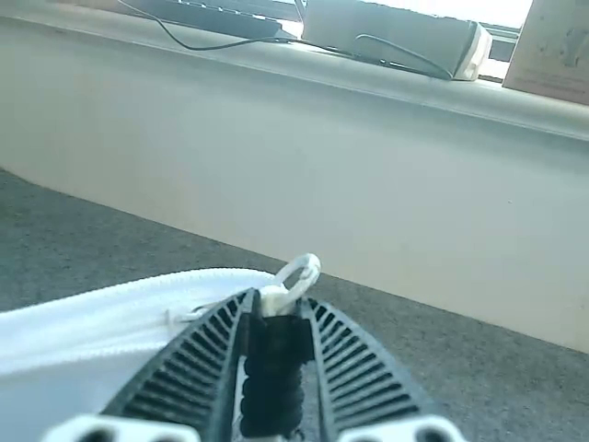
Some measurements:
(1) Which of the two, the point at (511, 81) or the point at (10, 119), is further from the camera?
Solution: The point at (10, 119).
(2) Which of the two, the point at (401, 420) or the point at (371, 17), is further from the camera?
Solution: The point at (371, 17).
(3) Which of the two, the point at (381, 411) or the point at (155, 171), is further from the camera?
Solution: The point at (155, 171).
